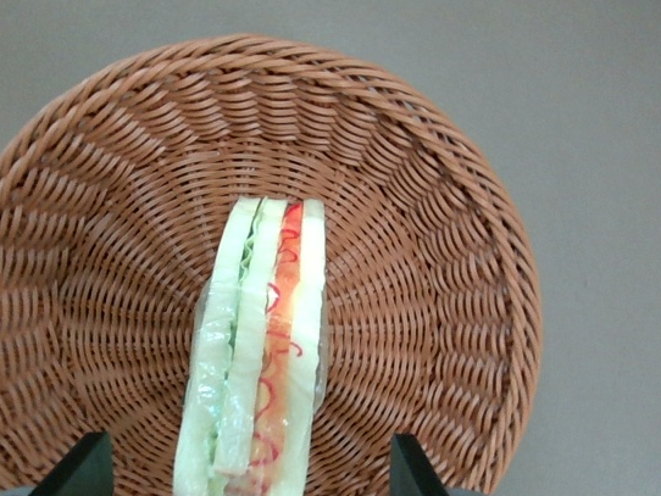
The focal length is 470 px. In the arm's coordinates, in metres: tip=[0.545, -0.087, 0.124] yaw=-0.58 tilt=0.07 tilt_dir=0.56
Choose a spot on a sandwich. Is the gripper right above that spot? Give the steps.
Sandwich: pixel (256, 371)
Going straight down, the gripper lands at: (255, 436)
Gap right in the image ≈ 0.000 m
Gap up in the image ≈ 0.019 m
Image right, in the arm's axes = (cos(yaw), sin(yaw)) = (cos(-0.58), sin(-0.58)) = (0.836, -0.548)
Image up, in the arm's axes = (-sin(yaw), cos(yaw)) = (0.548, 0.836)
Move = gap right * image right + gap up * image up = 0.000 * (0.836, -0.548) + 0.019 * (0.548, 0.836) = (0.010, 0.016) m
Goal = tip + move = (0.545, -0.087) + (0.010, 0.016) = (0.555, -0.071) m
Length of the move = sqrt(0.010^2 + 0.016^2) = 0.019 m
Lined up (within 0.02 m)? 0.019 < 0.02, so yes
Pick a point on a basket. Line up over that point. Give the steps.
Basket: pixel (56, 235)
Going straight down, the gripper lands at: (255, 436)
Gap right in the image ≈ -0.109 m
Gap up in the image ≈ 0.073 m
Image right, in the arm's axes = (cos(yaw), sin(yaw)) = (cos(-0.58), sin(-0.58)) = (0.836, -0.548)
Image up, in the arm's axes = (-sin(yaw), cos(yaw)) = (0.548, 0.836)
Move = gap right * image right + gap up * image up = -0.109 * (0.836, -0.548) + 0.073 * (0.548, 0.836) = (-0.051, 0.121) m
Goal = tip + move = (0.545, -0.087) + (-0.051, 0.121) = (0.494, 0.034) m
Length of the move = sqrt((-0.051)^2 + 0.121^2) = 0.131 m
Lined up already (within 0.02 m)? 0.131 >= 0.02, so no
